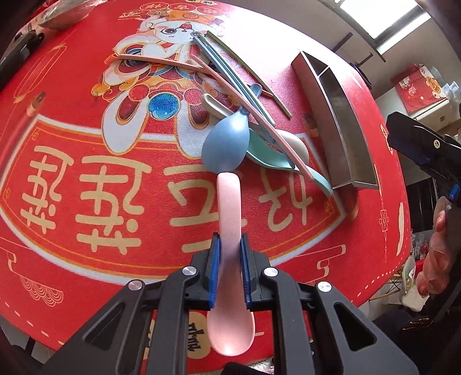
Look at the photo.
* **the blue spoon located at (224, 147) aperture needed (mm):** 35
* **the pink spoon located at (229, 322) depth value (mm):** 100
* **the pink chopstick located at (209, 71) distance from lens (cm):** 18.1
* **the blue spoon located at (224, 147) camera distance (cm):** 13.9
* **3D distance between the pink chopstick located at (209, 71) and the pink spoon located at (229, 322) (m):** 0.254
